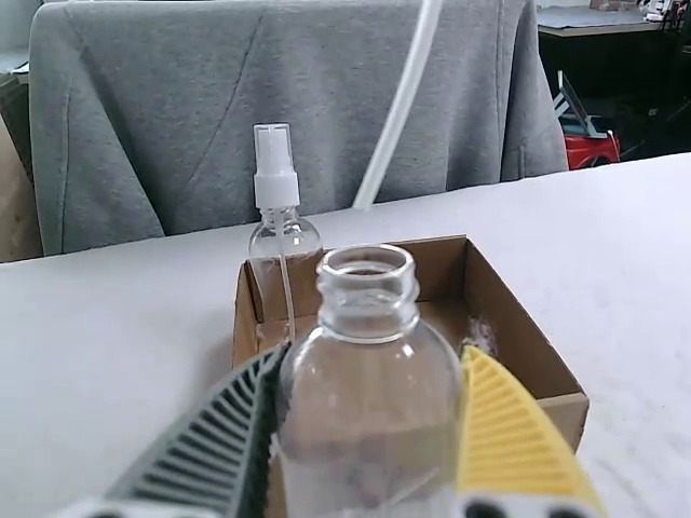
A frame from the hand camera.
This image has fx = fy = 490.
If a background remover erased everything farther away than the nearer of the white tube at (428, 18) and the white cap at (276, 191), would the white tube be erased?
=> Yes
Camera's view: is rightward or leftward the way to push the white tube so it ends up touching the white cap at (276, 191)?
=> Leftward
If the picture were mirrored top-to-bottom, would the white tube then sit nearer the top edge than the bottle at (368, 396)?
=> No
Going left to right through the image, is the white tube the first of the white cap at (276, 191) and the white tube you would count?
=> No
